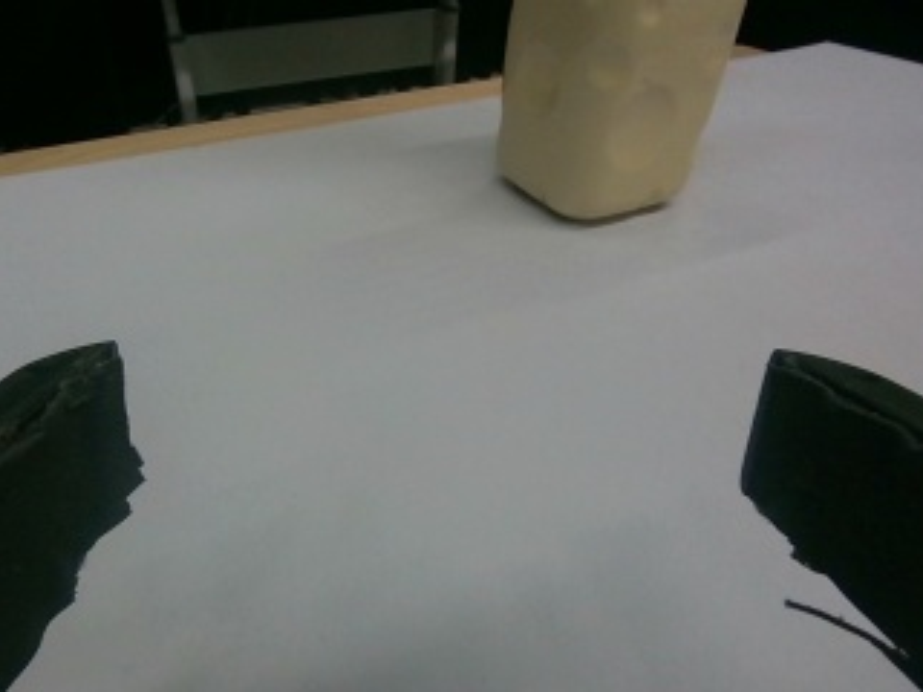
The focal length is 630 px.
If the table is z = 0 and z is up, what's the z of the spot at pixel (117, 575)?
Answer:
0.0 centimetres.
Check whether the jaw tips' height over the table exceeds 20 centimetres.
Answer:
No.
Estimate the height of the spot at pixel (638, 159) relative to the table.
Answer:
3.5 centimetres.
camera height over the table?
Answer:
15.6 centimetres.
